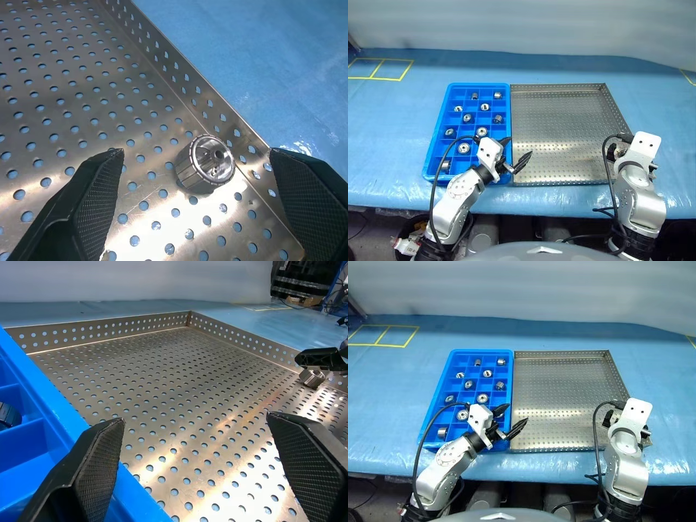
further back: the spot at (319, 360) or the roller @ (310, 377) - the roller @ (310, 377)
camera range to the spot at (249, 499) - 18 cm
the steel tray @ (208, 374) depth from viewpoint - 35 cm
closer one (the spot at (117, 380), the spot at (187, 335)) - the spot at (117, 380)
